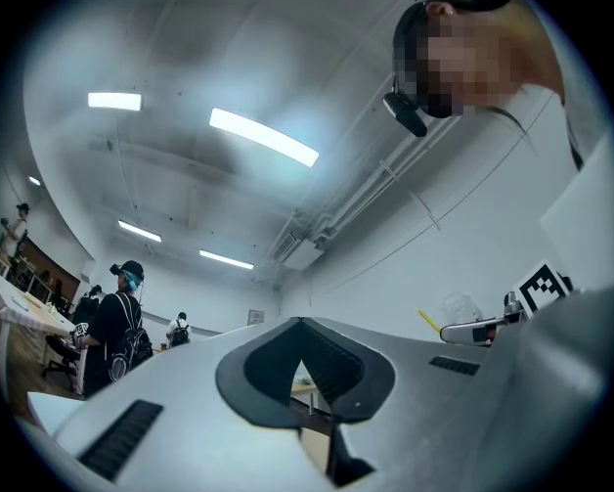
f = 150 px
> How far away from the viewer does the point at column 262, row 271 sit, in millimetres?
Approximately 4480 mm.
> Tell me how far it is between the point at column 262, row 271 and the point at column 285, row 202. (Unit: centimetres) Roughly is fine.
Approximately 256 cm.
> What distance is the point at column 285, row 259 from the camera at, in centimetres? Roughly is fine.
Approximately 320 cm.
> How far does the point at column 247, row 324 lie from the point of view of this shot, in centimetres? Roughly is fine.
Approximately 401 cm.
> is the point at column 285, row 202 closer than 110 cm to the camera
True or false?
False.
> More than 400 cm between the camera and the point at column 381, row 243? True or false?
False.
